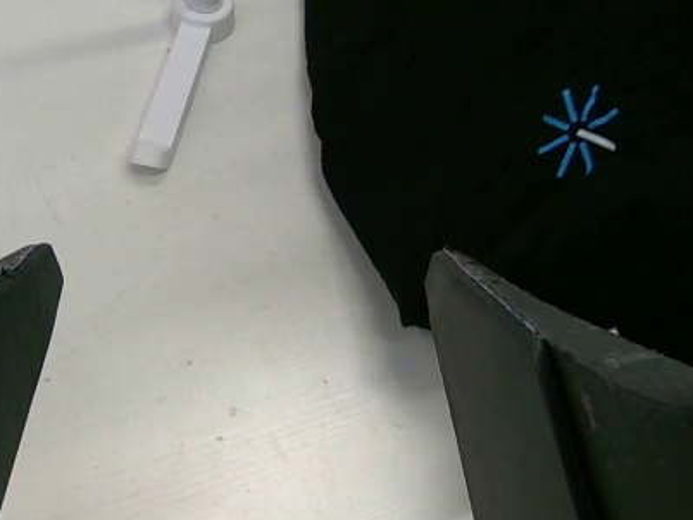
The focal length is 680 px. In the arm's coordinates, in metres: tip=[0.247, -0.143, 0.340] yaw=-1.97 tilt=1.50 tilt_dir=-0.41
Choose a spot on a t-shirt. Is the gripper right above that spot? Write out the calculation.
T-shirt: at (566, 71)
Where the gripper would land: (202, 519)
Error right in the picture ≈ 0.197 m
Error up in the picture ≈ 0.213 m
Picture right, in the arm's axes = (cos(yaw), sin(yaw)) = (cos(-1.97), sin(-1.97)) = (-0.389, -0.921)
Picture up, in the arm's axes = (-sin(yaw), cos(yaw)) = (0.921, -0.389)
Move = error right × picture right + error up × picture up = 0.197 × (-0.389, -0.921) + 0.213 × (0.921, -0.389) = (0.120, -0.264) m
Target = tip + move = (0.247, -0.143) + (0.120, -0.264) = (0.367, -0.407) m
Distance to move = √(0.120² + (-0.264)²) = 0.290 m
Lined up (within 0.02 m)? 0.290 ≥ 0.02, so no
